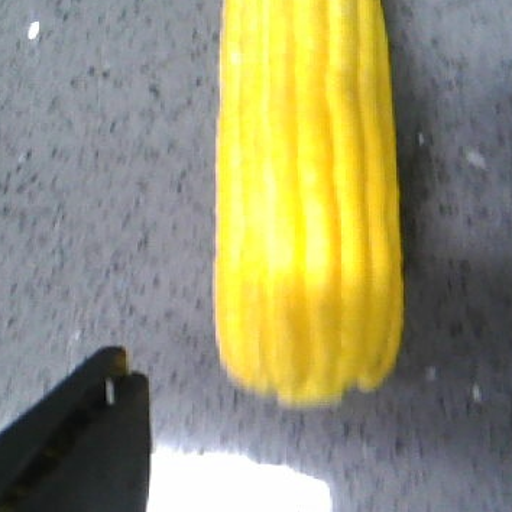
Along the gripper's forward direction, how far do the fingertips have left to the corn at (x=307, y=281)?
approx. 6.3 centimetres
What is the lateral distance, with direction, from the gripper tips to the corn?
left 0.5 centimetres
